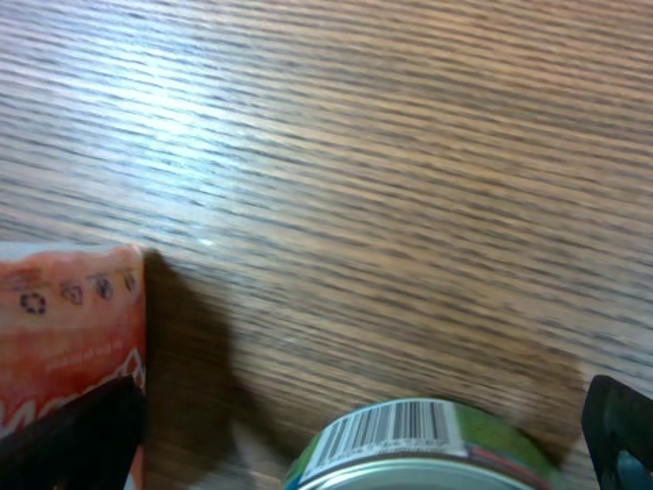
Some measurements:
What distance separates the spot at (188, 139) from the camera? Report lengths in centimeters.
Answer:
about 12 cm
depth of the spot at (255, 37)
Report lengths in centimeters.
Answer:
about 11 cm
What is the distance between the camera and the spot at (270, 74)? Report lengths in centimeters.
Answer:
about 11 cm
Report the depth value at the spot at (625, 232). Report lengths in centimeters.
Answer:
about 9 cm
